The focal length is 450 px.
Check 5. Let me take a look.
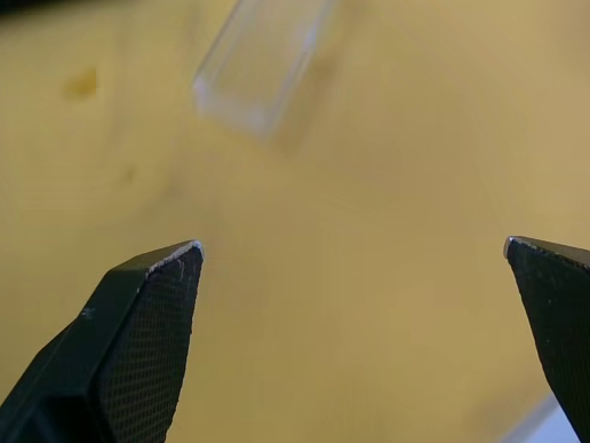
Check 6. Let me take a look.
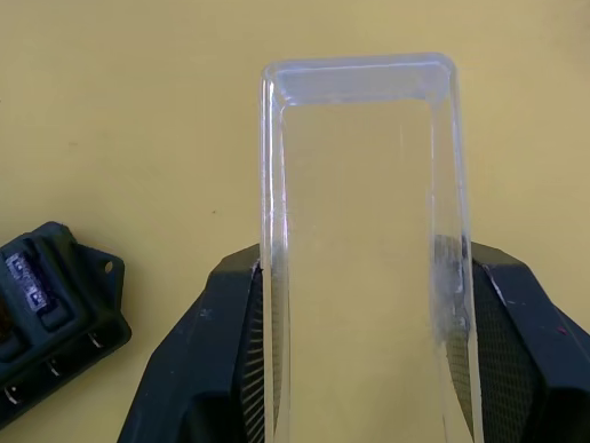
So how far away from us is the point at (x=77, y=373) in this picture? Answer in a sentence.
The photo places the point at (x=77, y=373) at a depth of 145 millimeters.

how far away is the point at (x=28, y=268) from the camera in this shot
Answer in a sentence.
Relative to the camera, the point at (x=28, y=268) sits at a depth of 142 millimeters.

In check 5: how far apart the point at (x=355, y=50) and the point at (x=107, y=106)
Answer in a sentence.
The segment joining the point at (x=355, y=50) and the point at (x=107, y=106) has a length of 117 millimeters.

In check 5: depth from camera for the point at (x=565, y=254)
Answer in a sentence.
Looking through the camera, the point at (x=565, y=254) is about 81 millimeters away.

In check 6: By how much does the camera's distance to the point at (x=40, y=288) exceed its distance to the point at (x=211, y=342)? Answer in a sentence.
Depth-wise, the point at (x=40, y=288) exceeds the point at (x=211, y=342) by 75 millimeters.

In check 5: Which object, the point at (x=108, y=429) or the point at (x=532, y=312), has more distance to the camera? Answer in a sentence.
Of the pair the point at (x=108, y=429) and the point at (x=532, y=312), the one farther out is the point at (x=532, y=312).

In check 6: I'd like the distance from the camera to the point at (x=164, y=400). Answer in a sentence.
The point at (x=164, y=400) is at a depth of 60 millimeters.

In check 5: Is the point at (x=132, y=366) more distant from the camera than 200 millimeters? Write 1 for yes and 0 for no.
0

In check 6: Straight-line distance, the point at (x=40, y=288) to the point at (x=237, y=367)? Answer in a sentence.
The point at (x=40, y=288) and the point at (x=237, y=367) sit about 105 millimeters from each other.

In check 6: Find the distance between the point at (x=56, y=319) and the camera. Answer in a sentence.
The distance from the camera to the point at (x=56, y=319) comes out to 138 millimeters.

